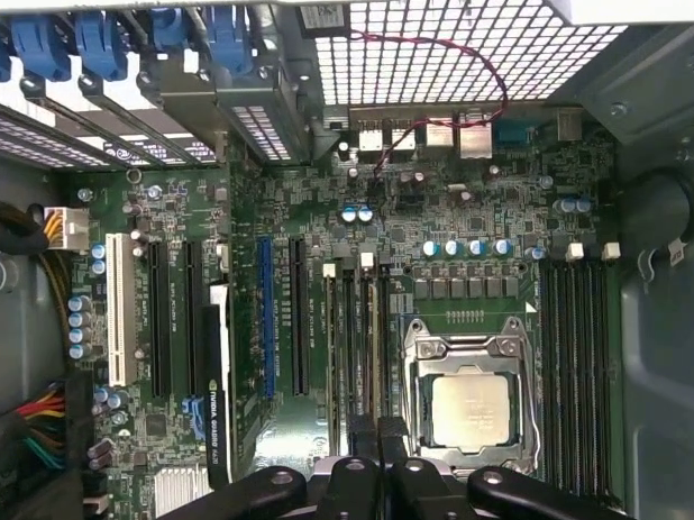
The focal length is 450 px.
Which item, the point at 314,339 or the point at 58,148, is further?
the point at 314,339

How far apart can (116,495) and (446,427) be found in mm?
197

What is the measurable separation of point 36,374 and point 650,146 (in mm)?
342

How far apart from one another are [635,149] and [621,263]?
64 millimetres

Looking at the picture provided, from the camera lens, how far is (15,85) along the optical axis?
6.01 inches

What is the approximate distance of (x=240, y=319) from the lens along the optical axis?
0.653ft

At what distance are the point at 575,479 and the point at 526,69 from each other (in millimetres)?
223

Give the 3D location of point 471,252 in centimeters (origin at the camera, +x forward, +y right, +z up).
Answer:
(25.3, 7.1, 0.4)

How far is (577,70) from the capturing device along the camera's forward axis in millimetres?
189

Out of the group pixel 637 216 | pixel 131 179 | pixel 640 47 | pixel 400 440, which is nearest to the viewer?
pixel 400 440

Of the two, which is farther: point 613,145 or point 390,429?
point 613,145

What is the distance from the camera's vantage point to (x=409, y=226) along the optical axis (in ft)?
0.850

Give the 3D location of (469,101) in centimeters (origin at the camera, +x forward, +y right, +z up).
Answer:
(22.4, 6.2, 8.0)

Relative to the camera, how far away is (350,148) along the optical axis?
0.257 metres

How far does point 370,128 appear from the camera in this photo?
24.4cm

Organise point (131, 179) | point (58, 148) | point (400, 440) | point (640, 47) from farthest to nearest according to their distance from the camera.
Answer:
point (131, 179), point (58, 148), point (640, 47), point (400, 440)

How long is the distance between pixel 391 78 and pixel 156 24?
9.5cm

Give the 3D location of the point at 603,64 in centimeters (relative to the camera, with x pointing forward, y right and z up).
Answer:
(18.2, 10.6, 8.0)

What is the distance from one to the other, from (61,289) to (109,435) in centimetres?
9.0

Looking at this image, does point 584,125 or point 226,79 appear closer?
point 226,79

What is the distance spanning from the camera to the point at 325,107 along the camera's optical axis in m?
0.224

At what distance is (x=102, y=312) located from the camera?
0.850 feet

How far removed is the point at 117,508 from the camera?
25.8 cm
